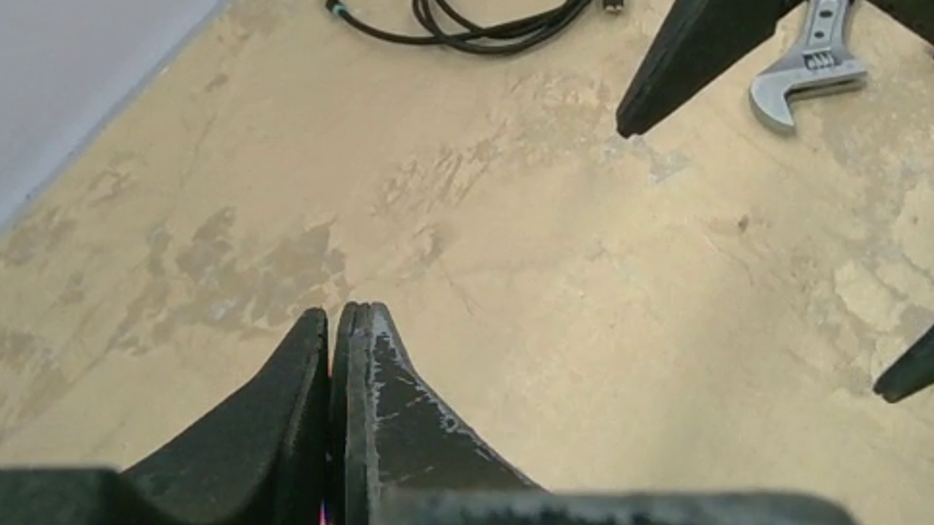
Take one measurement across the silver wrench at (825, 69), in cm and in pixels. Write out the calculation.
Real size ~ 4.5 cm
Edge pixels: (791, 46), (851, 88)
Apparent size = sqrt((851 - 791)**2 + (88 - 46)**2) = 73 px
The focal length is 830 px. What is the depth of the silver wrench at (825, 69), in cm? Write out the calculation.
Distance from the camera = focal length * real size / apparent size = 830 * 4.5 / 73 = 51.2 cm
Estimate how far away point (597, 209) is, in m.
0.519
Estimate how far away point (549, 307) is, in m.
0.488
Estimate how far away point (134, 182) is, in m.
0.672
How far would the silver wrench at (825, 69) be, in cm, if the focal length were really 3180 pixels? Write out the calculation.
Distance from the camera = focal length * real size / apparent size = 3180 * 4.5 / 73 = 196.0 cm
